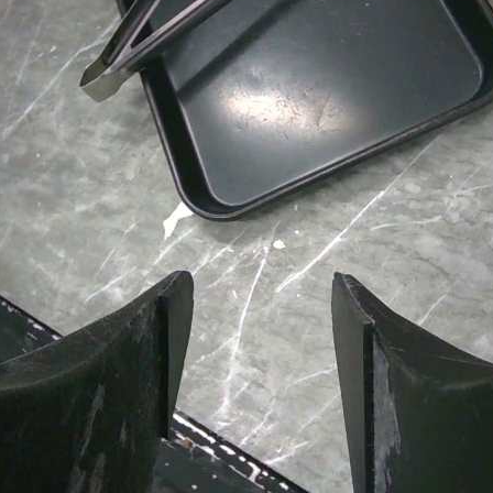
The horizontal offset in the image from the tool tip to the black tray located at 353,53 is 6 centimeters to the right.
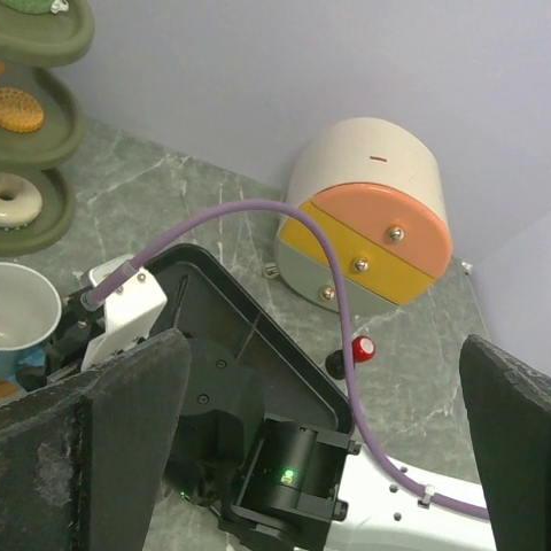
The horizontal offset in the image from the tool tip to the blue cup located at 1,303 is 30 centimeters to the left.
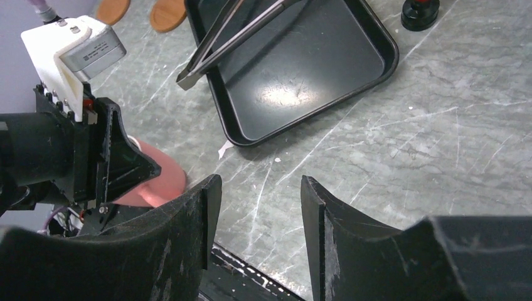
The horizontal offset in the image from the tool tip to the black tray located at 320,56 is 7 centimeters to the right.
